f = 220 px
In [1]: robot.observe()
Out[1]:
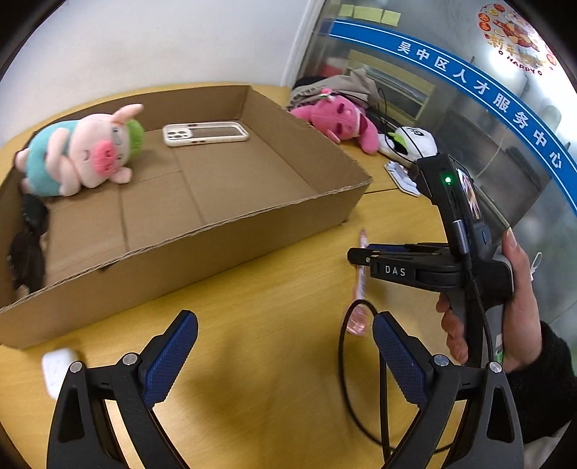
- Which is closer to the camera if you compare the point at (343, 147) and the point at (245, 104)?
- the point at (245, 104)
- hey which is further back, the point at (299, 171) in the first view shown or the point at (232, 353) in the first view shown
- the point at (299, 171) in the first view shown
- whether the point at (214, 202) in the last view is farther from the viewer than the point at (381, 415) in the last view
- yes
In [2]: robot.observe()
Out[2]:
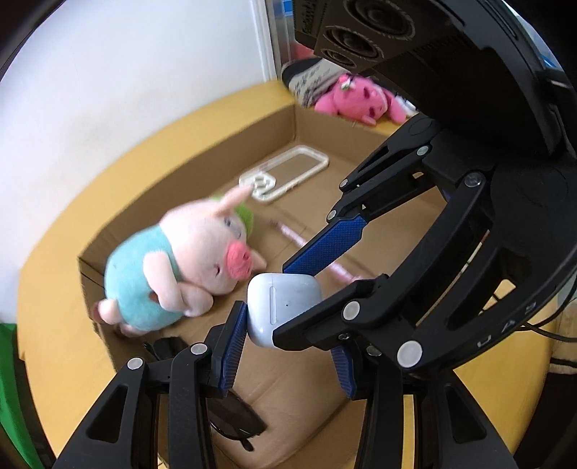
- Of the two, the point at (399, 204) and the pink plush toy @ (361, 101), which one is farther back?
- the pink plush toy @ (361, 101)
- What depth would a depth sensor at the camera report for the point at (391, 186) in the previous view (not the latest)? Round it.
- approximately 42 cm
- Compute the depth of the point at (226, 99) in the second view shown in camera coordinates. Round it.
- approximately 69 cm
